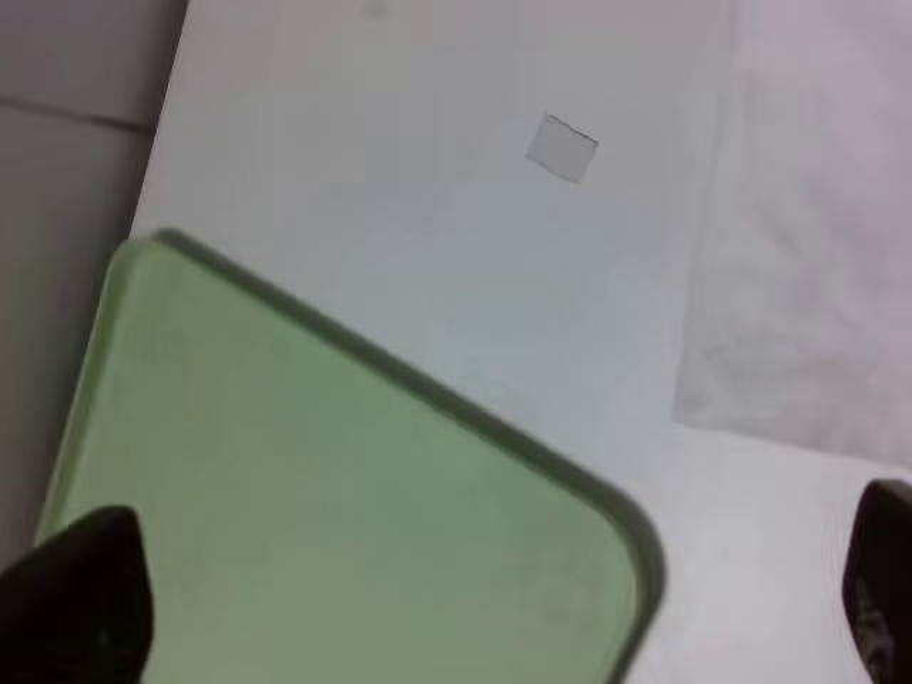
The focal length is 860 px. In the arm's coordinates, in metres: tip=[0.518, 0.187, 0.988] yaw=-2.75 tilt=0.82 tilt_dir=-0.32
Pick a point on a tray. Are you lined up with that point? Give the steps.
Tray: at (355, 499)
Spot straight below the gripper: (885, 480)
Error right in the image ≈ -0.241 m
Error up in the image ≈ -0.016 m
Image right, in the arm's axes = (cos(yaw), sin(yaw)) = (cos(-2.75), sin(-2.75)) = (-0.924, -0.382)
Image up, in the arm's axes = (-sin(yaw), cos(yaw)) = (0.382, -0.924)
Move = error right × image right + error up × image up = -0.241 × (-0.924, -0.382) + (-0.016) × (0.382, -0.924) = (0.217, 0.107) m
Goal = tip + move = (0.518, 0.187) + (0.217, 0.107) = (0.735, 0.294) m
Distance to move = √(0.217² + 0.107²) = 0.242 m
Lined up (within 0.02 m)? 0.242 ≥ 0.02, so no
